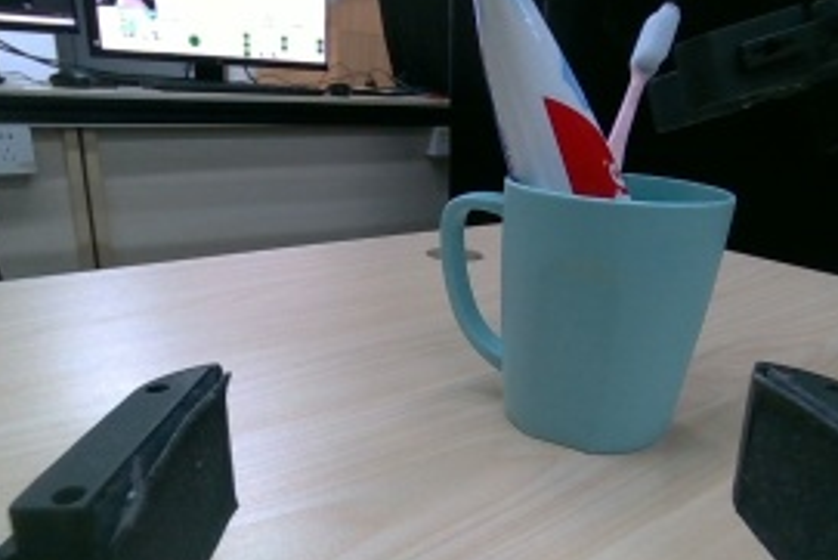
Prompt: Which has less clearance from the photo's top edge, the cup or the toothpaste tube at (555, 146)?
Response: the toothpaste tube

Prompt: Would the toothpaste tube have to move leftward in the picture to reach its centre?
Response: yes

Prompt: If this photo were rotated 180 degrees, would the toothpaste tube end up right of centre?
Response: no

